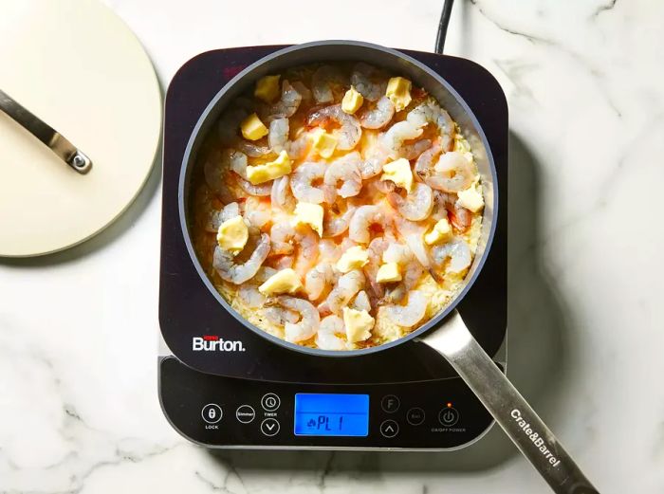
What's the distance to the pan rim from the camera position?
Answer: 0.912 m
Tell me how much more distant the spot at (623, 88) is than the butter cube at (269, 170).
Answer: 0.153 m
Can you tell how far the cooktop control panel is from the camera?
Answer: 1.032 m
